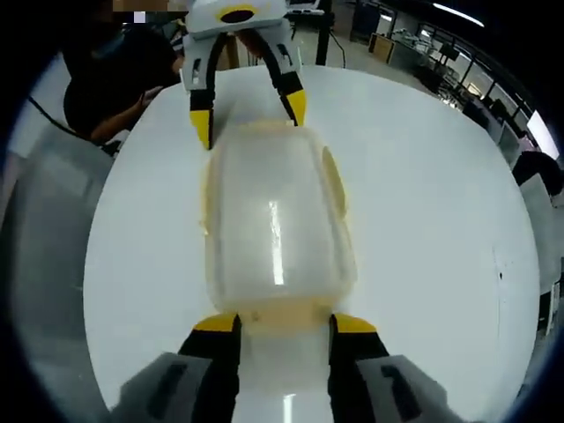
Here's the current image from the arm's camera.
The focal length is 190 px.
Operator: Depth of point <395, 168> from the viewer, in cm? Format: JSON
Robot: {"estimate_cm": 17.8}
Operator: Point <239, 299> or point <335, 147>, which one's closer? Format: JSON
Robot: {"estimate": "point <239, 299>"}
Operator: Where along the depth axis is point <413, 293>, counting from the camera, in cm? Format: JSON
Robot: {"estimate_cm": 12.6}
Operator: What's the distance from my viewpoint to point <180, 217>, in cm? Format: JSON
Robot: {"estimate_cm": 15.1}
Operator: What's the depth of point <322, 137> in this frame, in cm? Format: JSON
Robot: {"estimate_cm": 19.1}
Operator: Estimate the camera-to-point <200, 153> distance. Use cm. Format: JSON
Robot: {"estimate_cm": 18.1}
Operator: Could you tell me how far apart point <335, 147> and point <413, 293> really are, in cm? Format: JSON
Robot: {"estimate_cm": 16.7}
